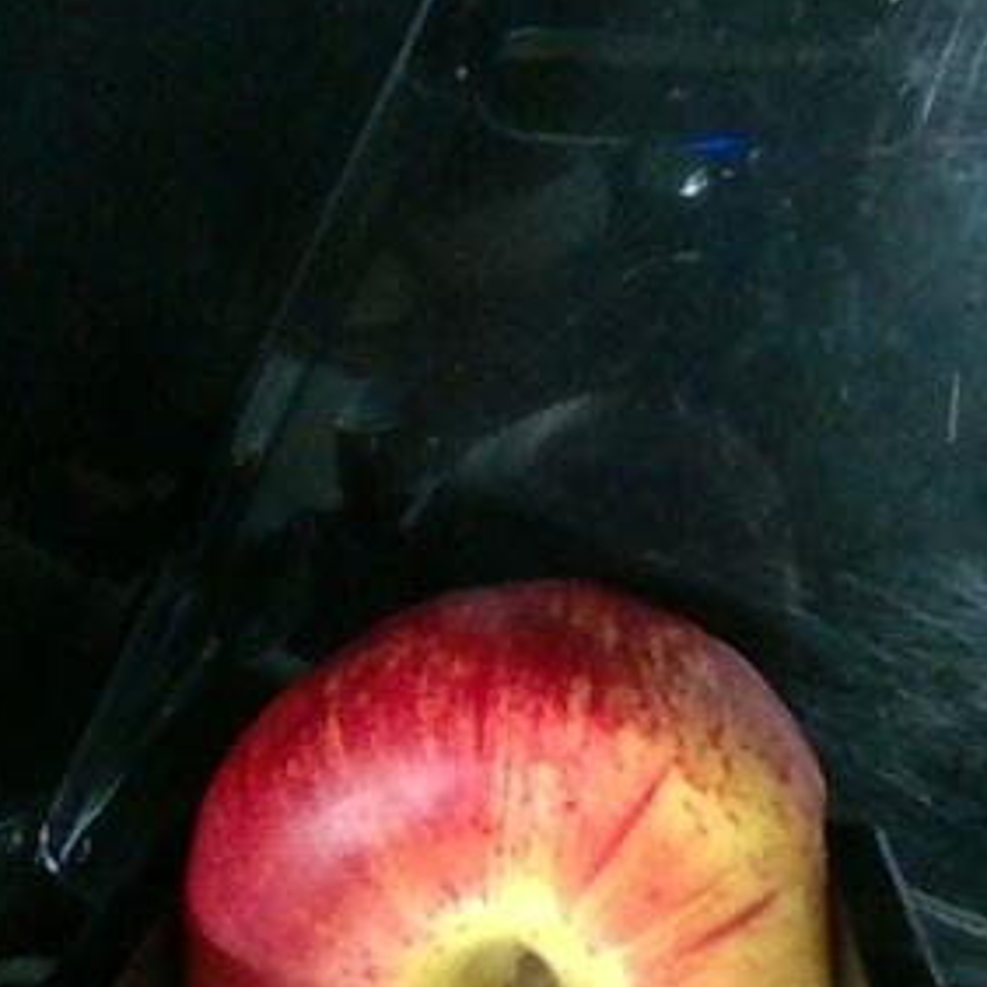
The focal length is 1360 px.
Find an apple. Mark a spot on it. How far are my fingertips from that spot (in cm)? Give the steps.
Where the fingertips would meet: at (521, 937), depth ≈ 16.4 cm
Apple: at (505, 890), depth ≈ 13.2 cm
Ahead = object depth − fingertip depth = 13.2 − 16.4 = -3.2 cm
Right of the fingertips ≈ 0.1 cm
Down from the fingertips ≈ -1.7 cm
Distance = √(ahead² + right² + down²) = √((-3.2)² + 0.1² + (-1.7)²) = 3.6 cm
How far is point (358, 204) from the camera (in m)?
0.18
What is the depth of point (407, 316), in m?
0.18
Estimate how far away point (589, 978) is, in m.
0.13
